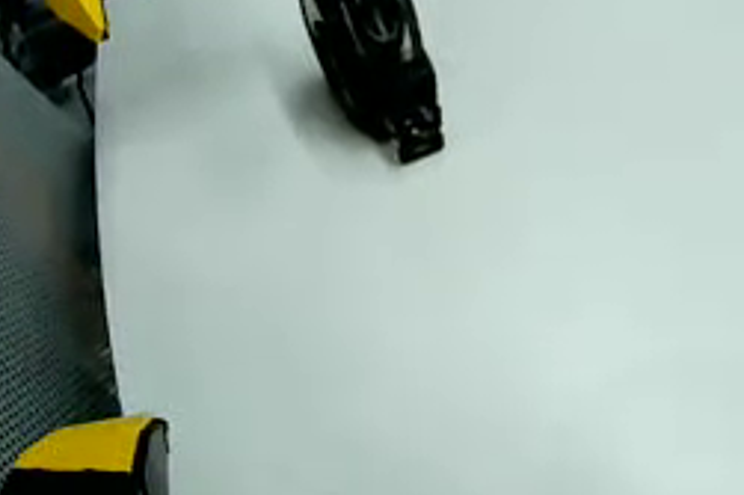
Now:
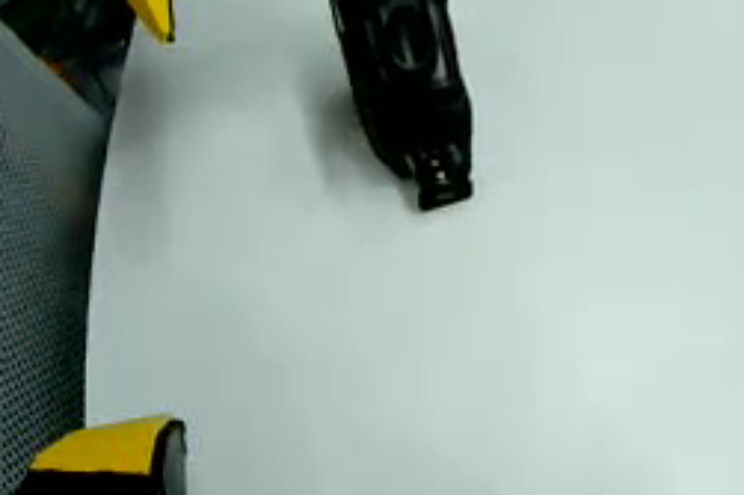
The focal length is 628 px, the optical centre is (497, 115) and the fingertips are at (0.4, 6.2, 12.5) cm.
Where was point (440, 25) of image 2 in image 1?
[404, 3]
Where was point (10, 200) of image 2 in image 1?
[13, 199]
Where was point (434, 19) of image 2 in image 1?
out of view
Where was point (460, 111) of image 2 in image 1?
[427, 77]
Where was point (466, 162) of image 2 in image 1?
[437, 119]
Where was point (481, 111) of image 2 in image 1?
[441, 82]
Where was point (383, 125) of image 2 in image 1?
[359, 92]
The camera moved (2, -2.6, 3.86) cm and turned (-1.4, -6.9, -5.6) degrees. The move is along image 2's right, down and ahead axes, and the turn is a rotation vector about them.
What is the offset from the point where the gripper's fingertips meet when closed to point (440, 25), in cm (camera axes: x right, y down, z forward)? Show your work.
Same point in image 1: (404, 3)
Lens distortion: small
Corrected for the turn = (404, 3) rotated by (1.4, 6.9, 5.6) degrees = (492, -17)
Shift in x = 492 - 440 = 52 px
Pixels from centre = 492 - 497 = -5 px
Depth = (focal length · move right - pixels from centre · move ahead) / shift = (628 · 2 - (-5) · 3.86) / 52 = (1256 - (-19.3)) / 52 = 1275.3 / 52 = 24.5 cm
Right of the camera = (x - centre x) · depth / focal length = (440 - 497) · 24.5 / 628 = -2.2 cm
Down from the camera = (y - centre y) · depth / focal length = (25 - 115) · 24.5 / 628 = -3.5 cm
Offset = (right, down, depth) - fingertips = (-2.2, -3.5, 24.5) - (0.4, 6.2, 12.5) = (-2.6, -9.7, 12.0) cm
If I closed now, would that point be between the fingertips? no
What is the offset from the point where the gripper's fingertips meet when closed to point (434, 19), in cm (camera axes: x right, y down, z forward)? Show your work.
Same point in image 1: out of view, so can't triangulate
Depth ≈ 25.0 cm
Right of the camera = (x - centre x) · depth / focal length = (434 - 497) · 25.0 / 628 = -2.5 cm
Down from the camera = (y - centre y) · depth / focal length = (19 - 115) · 25.0 / 628 = -3.8 cm
Offset = (right, down, depth) - fingertips = (-2.5, -3.8, 25.0) - (0.4, 6.2, 12.5) = (-2.9, -10.0, 12.5) cm
If I closed now, would that point be between the fingertips? no
